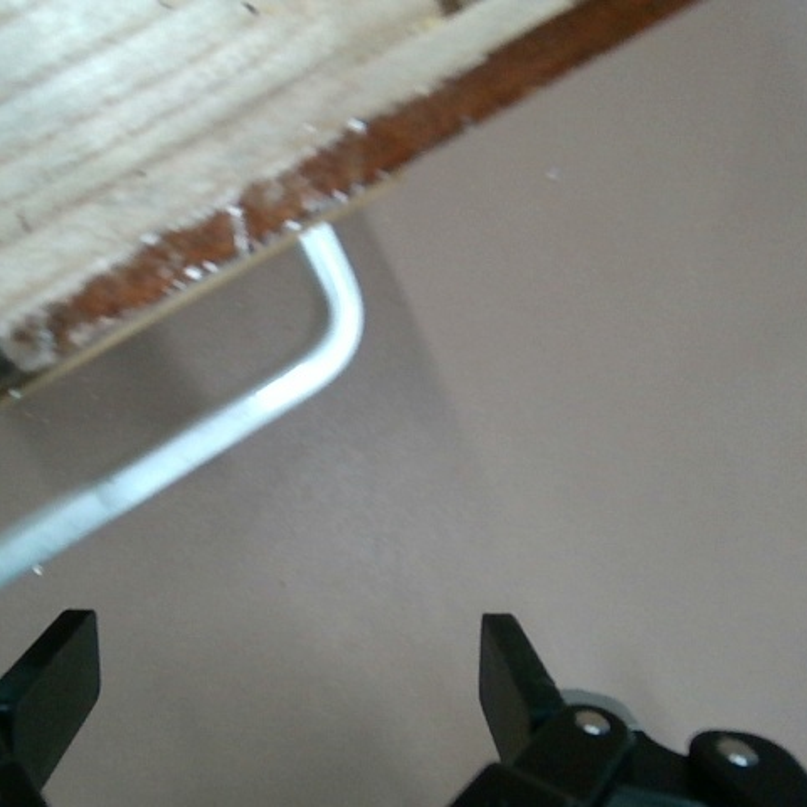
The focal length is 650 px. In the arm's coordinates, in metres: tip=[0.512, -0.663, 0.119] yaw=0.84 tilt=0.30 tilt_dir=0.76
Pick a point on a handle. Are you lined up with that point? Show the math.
Handle: pixel (205, 429)
Where the gripper would land: (216, 524)
Offset right in the picture ≈ -0.004 m
Offset up in the picture ≈ 0.042 m
Picture right, in the arm's axes = (cos(yaw), sin(yaw)) = (cos(0.84), sin(0.84)) = (0.667, 0.745)
Picture up, in the arm's axes = (-sin(yaw), cos(yaw)) = (-0.745, 0.667)
Move = offset right × picture right + offset up × picture up = -0.004 × (0.667, 0.745) + 0.042 × (-0.745, 0.667) = (-0.034, 0.025) m
Goal = tip + move = (0.512, -0.663) + (-0.034, 0.025) = (0.478, -0.638) m
Length of the move = √((-0.034)² + 0.025²) = 0.042 m
Lined up (within 0.02 m)? 0.042 ≥ 0.02, so no
